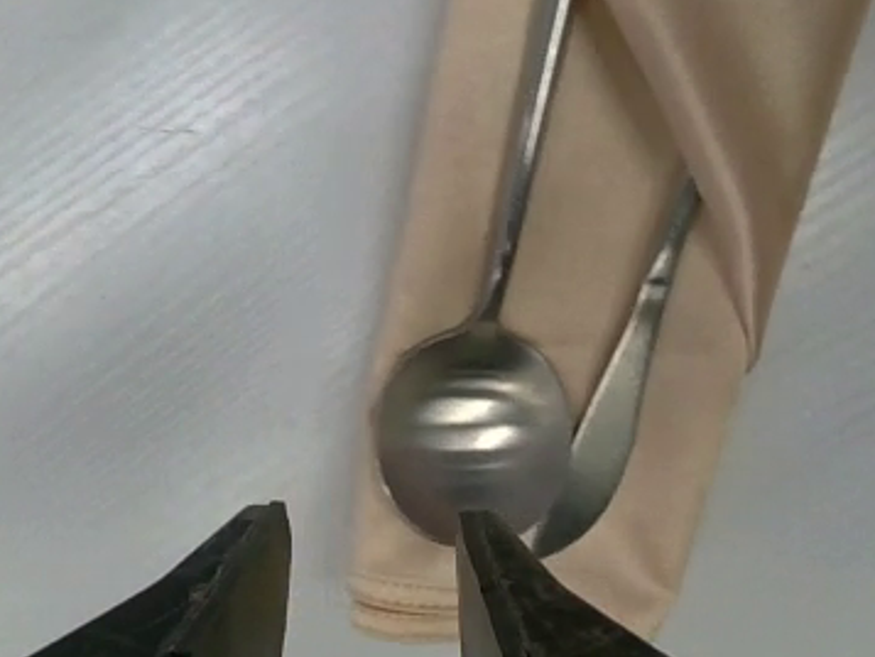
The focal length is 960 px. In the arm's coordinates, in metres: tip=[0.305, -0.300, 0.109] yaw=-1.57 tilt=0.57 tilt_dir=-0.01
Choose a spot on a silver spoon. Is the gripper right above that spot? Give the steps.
Silver spoon: pixel (474, 420)
Spot straight below the gripper: (379, 380)
Offset right in the image ≈ 0.021 m
Offset up in the image ≈ -0.007 m
Image right, in the arm's axes = (cos(yaw), sin(yaw)) = (cos(-1.57), sin(-1.57)) = (0.001, -1.000)
Image up, in the arm's axes = (-sin(yaw), cos(yaw)) = (1.000, 0.001)
Move = offset right × image right + offset up × image up = 0.021 × (0.001, -1.000) + (-0.007) × (1.000, 0.001) = (-0.007, -0.021) m
Goal = tip + move = (0.305, -0.300) + (-0.007, -0.021) = (0.298, -0.321) m
Distance to move = √((-0.007)² + (-0.021)²) = 0.022 m
Lined up (within 0.02 m)? 0.022 ≥ 0.02, so no
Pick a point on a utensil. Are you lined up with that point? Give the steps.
Utensil: pixel (604, 442)
Spot straight below the gripper: (379, 380)
Offset right in the image ≈ 0.053 m
Offset up in the image ≈ -0.015 m
Image right, in the arm's axes = (cos(yaw), sin(yaw)) = (cos(-1.57), sin(-1.57)) = (0.001, -1.000)
Image up, in the arm's axes = (-sin(yaw), cos(yaw)) = (1.000, 0.001)
Move = offset right × image right + offset up × image up = 0.053 × (0.001, -1.000) + (-0.015) × (1.000, 0.001) = (-0.015, -0.053) m
Goal = tip + move = (0.305, -0.300) + (-0.015, -0.053) = (0.290, -0.353) m
Distance to move = √((-0.015)² + (-0.053)²) = 0.055 m
Lined up (within 0.02 m)? 0.055 ≥ 0.02, so no
